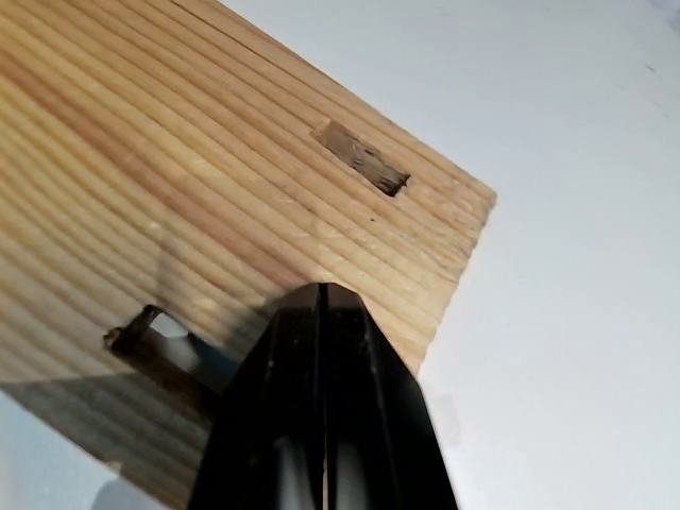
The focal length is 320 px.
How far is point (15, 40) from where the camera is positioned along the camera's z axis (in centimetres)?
11.0

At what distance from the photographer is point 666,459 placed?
122mm

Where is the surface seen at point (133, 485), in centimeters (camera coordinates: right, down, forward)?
(-5.2, 5.5, 8.3)

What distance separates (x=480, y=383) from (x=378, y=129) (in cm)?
10.0

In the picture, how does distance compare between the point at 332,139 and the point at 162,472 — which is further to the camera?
the point at 332,139

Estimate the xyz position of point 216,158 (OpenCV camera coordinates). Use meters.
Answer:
(-0.038, -0.037, 0.106)

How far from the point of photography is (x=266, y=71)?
12.1 centimetres

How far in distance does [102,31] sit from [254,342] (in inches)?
5.03

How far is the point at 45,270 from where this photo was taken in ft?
0.288

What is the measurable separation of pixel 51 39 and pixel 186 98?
5.5 cm

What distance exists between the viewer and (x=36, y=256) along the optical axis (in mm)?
89

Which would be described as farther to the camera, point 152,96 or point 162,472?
point 152,96

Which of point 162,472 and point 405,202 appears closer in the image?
point 162,472

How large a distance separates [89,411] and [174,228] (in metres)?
0.052

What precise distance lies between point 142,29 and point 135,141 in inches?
2.08

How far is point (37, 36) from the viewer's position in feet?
0.366

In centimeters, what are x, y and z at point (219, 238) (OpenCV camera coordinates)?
(-3.5, -1.1, 9.8)

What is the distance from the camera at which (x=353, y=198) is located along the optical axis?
4.33 inches

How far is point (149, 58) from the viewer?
0.115m

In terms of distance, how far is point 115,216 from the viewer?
0.096m

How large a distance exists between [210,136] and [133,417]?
0.086m
